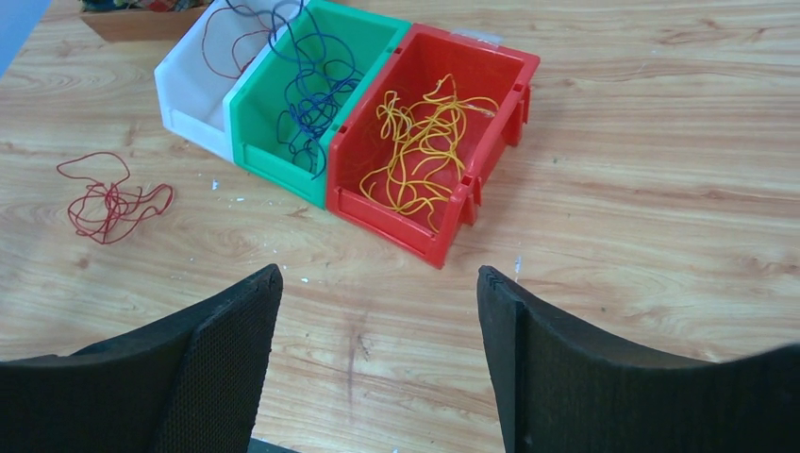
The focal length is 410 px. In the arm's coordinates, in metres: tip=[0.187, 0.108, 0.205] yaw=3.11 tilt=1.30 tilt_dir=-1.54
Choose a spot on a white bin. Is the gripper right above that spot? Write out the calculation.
White bin: at (195, 92)
Where the gripper would land: (446, 348)
Gap right in the image ≈ -0.270 m
Gap up in the image ≈ 0.286 m
Image right, in the arm's axes = (cos(yaw), sin(yaw)) = (cos(3.11), sin(3.11)) = (-1.000, 0.032)
Image up, in the arm's axes = (-sin(yaw), cos(yaw)) = (-0.032, -1.000)
Move = gap right × image right + gap up × image up = -0.270 × (-1.000, 0.032) + 0.286 × (-0.032, -1.000) = (0.261, -0.295) m
Target = tip + move = (0.187, 0.108) + (0.261, -0.295) = (0.448, -0.187) m
Length of the move = √(0.261² + (-0.295)²) = 0.394 m
Lined up (within 0.02 m)? 0.394 ≥ 0.02, so no
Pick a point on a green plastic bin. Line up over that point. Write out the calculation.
Green plastic bin: at (371, 32)
Where the gripper would land: (446, 348)
Gap right in the image ≈ -0.050 m
Gap up in the image ≈ 0.284 m
Image right, in the arm's axes = (cos(yaw), sin(yaw)) = (cos(3.11), sin(3.11)) = (-1.000, 0.032)
Image up, in the arm's axes = (-sin(yaw), cos(yaw)) = (-0.032, -1.000)
Move = gap right × image right + gap up × image up = -0.050 × (-1.000, 0.032) + 0.284 × (-0.032, -1.000) = (0.041, -0.286) m
Target = tip + move = (0.187, 0.108) + (0.041, -0.286) = (0.228, -0.178) m
Length of the move = √(0.041² + (-0.286)²) = 0.289 m
Lined up before moving (within 0.02 m)? 0.289 ≥ 0.02, so no
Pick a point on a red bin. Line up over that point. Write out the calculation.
Red bin: at (492, 70)
Where the gripper would land: (446, 348)
Gap right in the image ≈ 0.058 m
Gap up in the image ≈ 0.217 m
Image right, in the arm's axes = (cos(yaw), sin(yaw)) = (cos(3.11), sin(3.11)) = (-1.000, 0.032)
Image up, in the arm's axes = (-sin(yaw), cos(yaw)) = (-0.032, -1.000)
Move = gap right × image right + gap up × image up = 0.058 × (-1.000, 0.032) + 0.217 × (-0.032, -1.000) = (-0.065, -0.215) m
Target = tip + move = (0.187, 0.108) + (-0.065, -0.215) = (0.122, -0.107) m
Length of the move = √((-0.065)² + (-0.215)²) = 0.225 m
Lined up before moving (within 0.02 m)? 0.225 ≥ 0.02, so no
